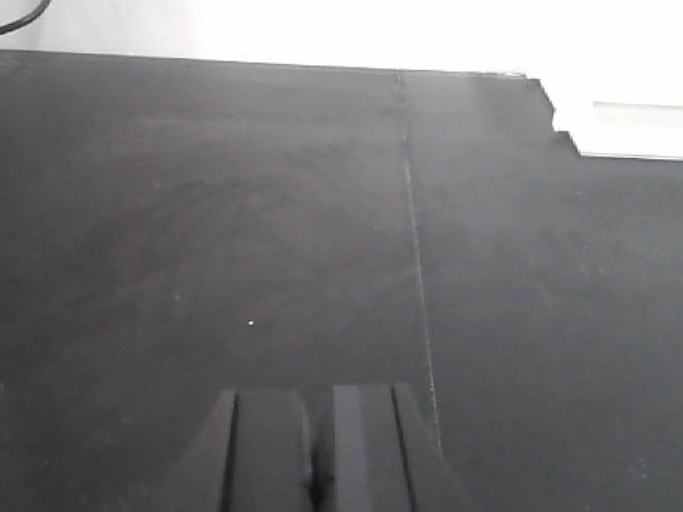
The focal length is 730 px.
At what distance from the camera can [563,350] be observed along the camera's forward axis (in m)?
0.38

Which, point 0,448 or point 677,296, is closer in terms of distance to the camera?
point 0,448

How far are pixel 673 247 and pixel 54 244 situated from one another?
385mm

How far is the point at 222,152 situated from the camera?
0.57 m

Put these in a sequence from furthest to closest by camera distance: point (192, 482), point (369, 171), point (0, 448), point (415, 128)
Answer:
point (415, 128)
point (369, 171)
point (0, 448)
point (192, 482)

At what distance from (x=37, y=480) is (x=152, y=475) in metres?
0.04

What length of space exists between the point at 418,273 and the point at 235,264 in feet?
0.36

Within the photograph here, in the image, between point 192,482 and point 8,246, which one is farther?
point 8,246

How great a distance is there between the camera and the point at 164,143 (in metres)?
0.58

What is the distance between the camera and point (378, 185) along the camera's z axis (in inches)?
21.02

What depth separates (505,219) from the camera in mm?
497

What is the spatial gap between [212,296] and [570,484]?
205mm

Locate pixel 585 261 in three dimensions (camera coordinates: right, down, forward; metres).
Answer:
(0.148, 0.003, 0.456)

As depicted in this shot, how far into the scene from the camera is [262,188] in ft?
1.71

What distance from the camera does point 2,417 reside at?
0.32 m

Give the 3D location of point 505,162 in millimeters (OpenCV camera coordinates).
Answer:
(126, -72, 574)

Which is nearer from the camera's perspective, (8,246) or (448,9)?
(8,246)

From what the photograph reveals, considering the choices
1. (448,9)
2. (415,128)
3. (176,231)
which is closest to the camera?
(176,231)

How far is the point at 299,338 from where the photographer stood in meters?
0.38

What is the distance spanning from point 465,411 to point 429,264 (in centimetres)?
12.5

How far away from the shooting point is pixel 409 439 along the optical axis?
98 millimetres

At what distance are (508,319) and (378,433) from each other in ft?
1.03

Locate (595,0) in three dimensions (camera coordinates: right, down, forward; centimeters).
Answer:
(20.9, -21.1, 62.1)
